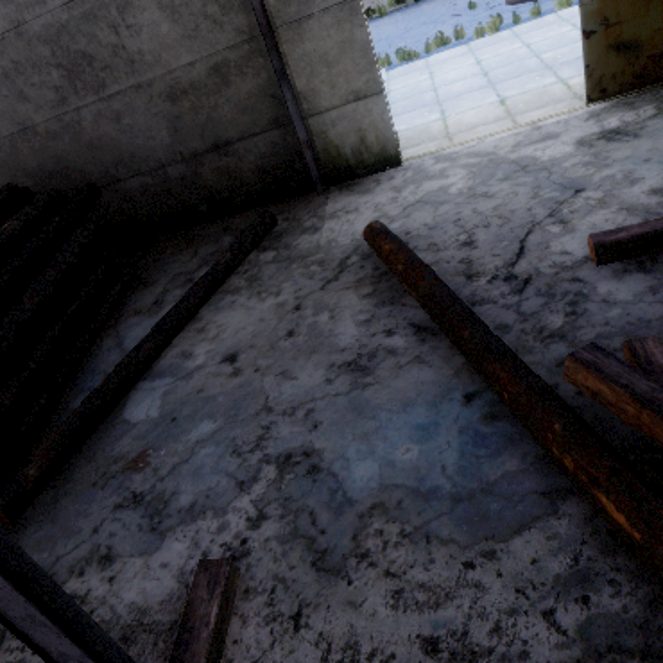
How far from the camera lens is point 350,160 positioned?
921 cm

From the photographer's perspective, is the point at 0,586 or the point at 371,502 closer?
the point at 0,586

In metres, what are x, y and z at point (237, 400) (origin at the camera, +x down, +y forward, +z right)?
(0.69, 5.72, -0.97)

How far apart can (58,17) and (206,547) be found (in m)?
7.98

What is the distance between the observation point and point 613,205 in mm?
6460

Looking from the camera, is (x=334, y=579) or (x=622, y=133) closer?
(x=334, y=579)

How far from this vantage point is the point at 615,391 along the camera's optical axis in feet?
12.2

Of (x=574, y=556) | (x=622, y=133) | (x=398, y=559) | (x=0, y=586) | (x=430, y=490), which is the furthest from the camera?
(x=622, y=133)

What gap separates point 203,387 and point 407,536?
2.93 meters

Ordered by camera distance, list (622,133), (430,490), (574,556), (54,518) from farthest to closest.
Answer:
(622,133), (54,518), (430,490), (574,556)

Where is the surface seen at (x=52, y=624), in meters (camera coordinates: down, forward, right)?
(1.13, 2.13, -1.08)

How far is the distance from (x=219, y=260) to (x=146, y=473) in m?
3.47

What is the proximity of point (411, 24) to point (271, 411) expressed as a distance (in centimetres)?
1745

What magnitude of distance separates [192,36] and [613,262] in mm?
6473

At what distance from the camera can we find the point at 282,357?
19.9 feet

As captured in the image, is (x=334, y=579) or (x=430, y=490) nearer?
(x=334, y=579)

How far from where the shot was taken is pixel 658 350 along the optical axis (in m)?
4.31

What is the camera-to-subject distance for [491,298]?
19.0ft

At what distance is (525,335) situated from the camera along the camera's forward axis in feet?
17.1

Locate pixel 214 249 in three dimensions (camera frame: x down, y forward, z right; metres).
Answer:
(-1.30, 8.97, -1.90)

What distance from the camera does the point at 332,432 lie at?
16.3 feet

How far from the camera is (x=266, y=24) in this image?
786cm

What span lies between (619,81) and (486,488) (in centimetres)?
711
